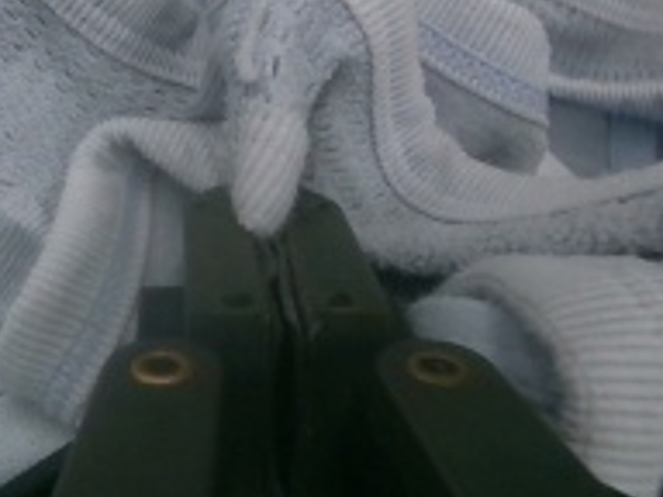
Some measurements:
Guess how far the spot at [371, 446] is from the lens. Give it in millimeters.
The spot at [371, 446] sits about 80 millimeters away.
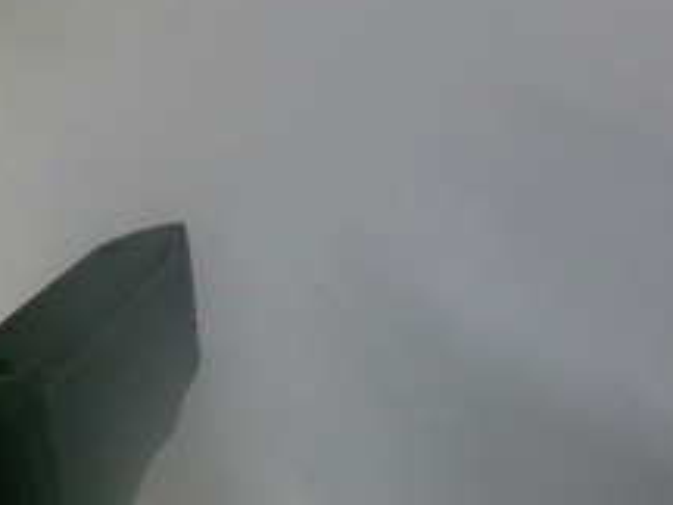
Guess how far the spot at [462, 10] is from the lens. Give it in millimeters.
The spot at [462, 10] sits about 199 millimeters away.
